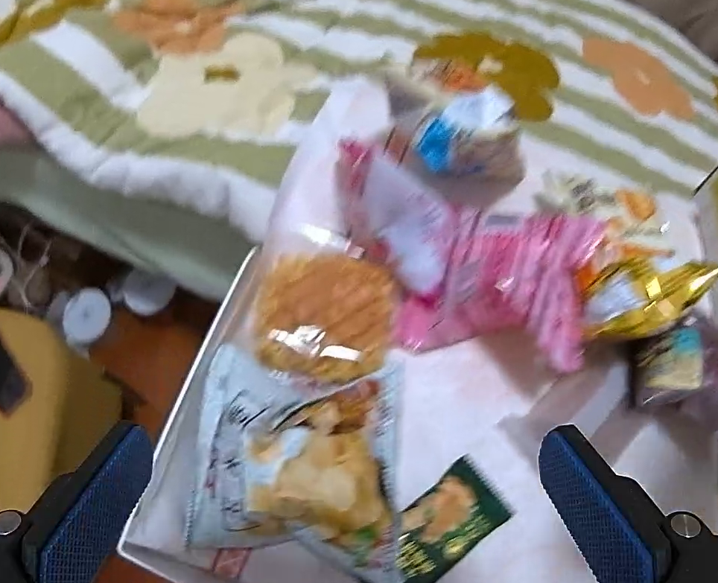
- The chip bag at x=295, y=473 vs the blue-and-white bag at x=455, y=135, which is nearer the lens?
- the chip bag
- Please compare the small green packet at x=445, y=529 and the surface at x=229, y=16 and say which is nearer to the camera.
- the small green packet at x=445, y=529
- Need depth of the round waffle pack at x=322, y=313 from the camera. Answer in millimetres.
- 272 mm
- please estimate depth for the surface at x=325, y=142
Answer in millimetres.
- 358 mm
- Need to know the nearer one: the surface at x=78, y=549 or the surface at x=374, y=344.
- the surface at x=78, y=549
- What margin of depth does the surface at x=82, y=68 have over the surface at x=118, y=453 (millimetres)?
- 452 mm
